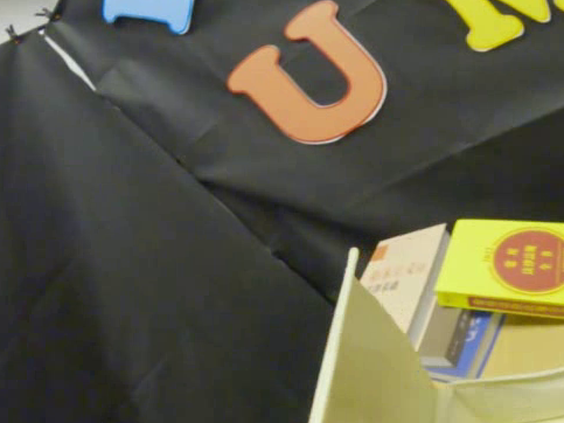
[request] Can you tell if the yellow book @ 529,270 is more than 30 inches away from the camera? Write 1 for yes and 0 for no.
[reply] 0
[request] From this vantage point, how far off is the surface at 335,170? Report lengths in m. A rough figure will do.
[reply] around 0.85 metres
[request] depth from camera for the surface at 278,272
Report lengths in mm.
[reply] around 990 millimetres
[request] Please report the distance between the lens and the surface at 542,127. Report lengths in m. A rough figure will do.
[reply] around 0.57 metres
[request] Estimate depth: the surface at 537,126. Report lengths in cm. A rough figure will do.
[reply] around 58 centimetres
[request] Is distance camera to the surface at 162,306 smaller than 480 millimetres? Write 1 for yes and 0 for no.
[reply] 0
